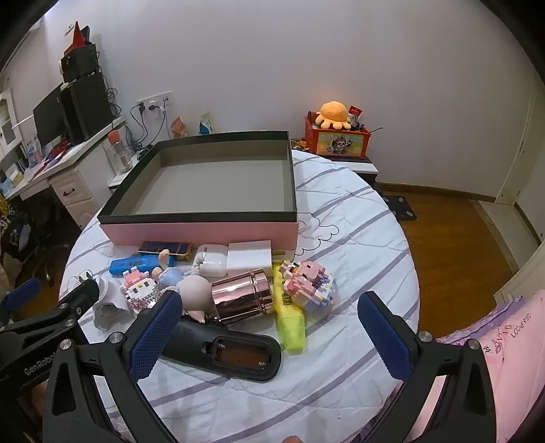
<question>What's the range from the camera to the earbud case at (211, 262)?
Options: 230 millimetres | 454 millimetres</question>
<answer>230 millimetres</answer>
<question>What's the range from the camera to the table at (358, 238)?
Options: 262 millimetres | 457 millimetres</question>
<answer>262 millimetres</answer>
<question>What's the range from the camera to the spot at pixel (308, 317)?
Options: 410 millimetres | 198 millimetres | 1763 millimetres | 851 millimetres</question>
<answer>198 millimetres</answer>
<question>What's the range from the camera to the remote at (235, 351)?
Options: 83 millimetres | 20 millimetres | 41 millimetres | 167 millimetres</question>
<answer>167 millimetres</answer>
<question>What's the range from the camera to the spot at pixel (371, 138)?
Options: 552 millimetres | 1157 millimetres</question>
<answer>1157 millimetres</answer>
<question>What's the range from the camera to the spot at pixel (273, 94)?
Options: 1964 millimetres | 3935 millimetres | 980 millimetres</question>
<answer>980 millimetres</answer>
